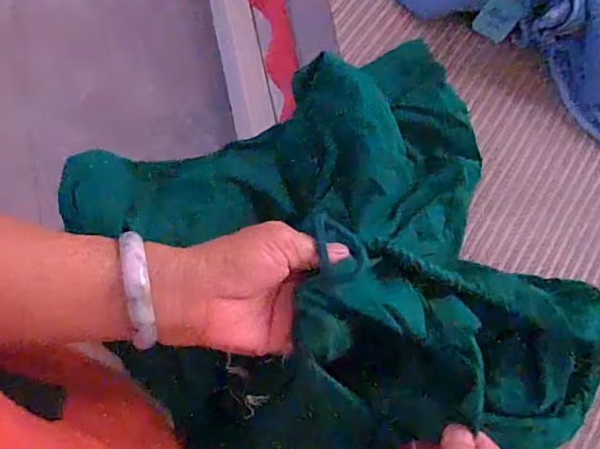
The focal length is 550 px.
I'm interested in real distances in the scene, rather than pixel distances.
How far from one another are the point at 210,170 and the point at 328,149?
102mm

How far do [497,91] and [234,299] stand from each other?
0.33 m

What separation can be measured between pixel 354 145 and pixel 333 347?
6.55 inches

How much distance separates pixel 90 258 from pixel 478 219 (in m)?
0.32

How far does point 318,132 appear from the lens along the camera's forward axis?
0.44 metres

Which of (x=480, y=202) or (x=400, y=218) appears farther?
(x=480, y=202)

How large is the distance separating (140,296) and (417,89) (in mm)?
296

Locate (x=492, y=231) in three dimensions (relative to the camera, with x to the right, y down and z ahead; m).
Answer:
(0.165, 0.006, 0.468)

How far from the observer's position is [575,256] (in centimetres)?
47.8

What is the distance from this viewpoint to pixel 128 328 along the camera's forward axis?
303 millimetres

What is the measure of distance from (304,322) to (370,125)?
0.17 metres

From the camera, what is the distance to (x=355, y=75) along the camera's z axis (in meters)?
0.43

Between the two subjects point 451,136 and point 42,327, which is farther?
point 451,136

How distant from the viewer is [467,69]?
0.51 metres

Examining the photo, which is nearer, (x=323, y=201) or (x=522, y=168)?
(x=323, y=201)

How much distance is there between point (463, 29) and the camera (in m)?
0.51

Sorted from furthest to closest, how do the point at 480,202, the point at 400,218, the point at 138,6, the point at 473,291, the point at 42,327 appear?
the point at 138,6, the point at 480,202, the point at 400,218, the point at 473,291, the point at 42,327

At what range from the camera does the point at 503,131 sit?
49.6 centimetres

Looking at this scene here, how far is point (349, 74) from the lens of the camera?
0.43m

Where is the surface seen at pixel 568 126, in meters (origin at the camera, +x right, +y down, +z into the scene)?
(0.244, -0.089, 0.503)

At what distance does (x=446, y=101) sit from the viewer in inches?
18.25

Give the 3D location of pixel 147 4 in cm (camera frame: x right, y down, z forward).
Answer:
(-27.4, -39.5, 98.6)

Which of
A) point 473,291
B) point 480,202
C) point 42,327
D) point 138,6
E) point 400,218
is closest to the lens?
point 42,327
